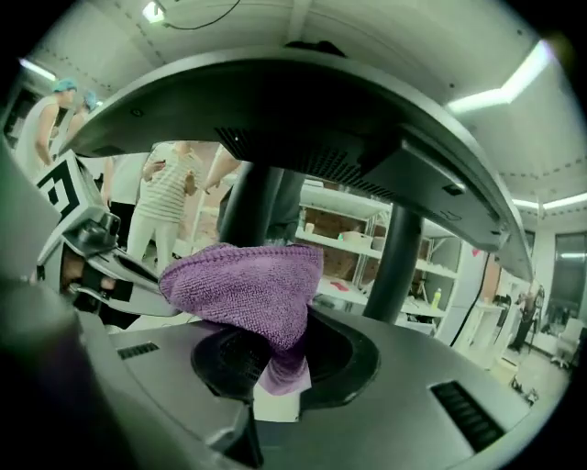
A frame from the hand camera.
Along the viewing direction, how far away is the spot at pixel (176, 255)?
2.18 metres

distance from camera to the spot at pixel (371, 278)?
1.61 metres

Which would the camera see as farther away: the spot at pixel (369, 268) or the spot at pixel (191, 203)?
The spot at pixel (191, 203)

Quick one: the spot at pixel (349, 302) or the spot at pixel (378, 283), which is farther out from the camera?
The spot at pixel (349, 302)

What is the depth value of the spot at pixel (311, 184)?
1.19 metres

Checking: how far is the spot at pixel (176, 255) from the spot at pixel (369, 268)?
3.21 metres

